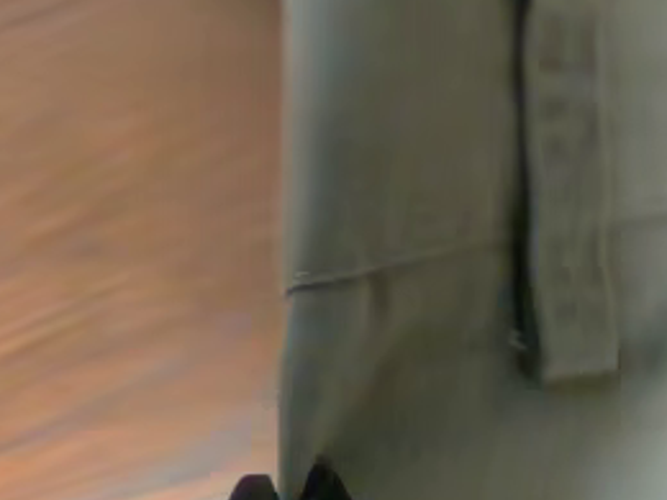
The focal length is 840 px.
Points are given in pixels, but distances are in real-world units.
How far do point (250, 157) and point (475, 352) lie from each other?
0.337 ft

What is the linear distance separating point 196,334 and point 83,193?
2.59 inches

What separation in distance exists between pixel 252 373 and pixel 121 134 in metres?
0.098

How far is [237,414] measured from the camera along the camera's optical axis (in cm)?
28.8

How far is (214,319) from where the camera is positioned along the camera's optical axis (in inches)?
11.45

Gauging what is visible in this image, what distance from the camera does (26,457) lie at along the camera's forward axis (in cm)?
29.0

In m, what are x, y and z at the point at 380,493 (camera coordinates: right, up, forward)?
(0.015, -0.081, 0.279)

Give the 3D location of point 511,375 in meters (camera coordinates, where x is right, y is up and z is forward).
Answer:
(0.059, -0.042, 0.281)

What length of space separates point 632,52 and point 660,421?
0.402ft

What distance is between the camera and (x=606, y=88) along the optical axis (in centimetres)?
28.1

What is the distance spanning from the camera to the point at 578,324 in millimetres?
279

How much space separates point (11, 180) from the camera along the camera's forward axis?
29.8cm

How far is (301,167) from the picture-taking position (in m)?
0.288

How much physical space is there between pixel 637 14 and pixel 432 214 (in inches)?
3.76

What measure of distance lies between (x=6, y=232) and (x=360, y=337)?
0.438 feet

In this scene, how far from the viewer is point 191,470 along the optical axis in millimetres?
287

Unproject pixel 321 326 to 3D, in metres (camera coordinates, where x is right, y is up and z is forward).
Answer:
(-0.004, -0.026, 0.281)

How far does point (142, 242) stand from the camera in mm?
294
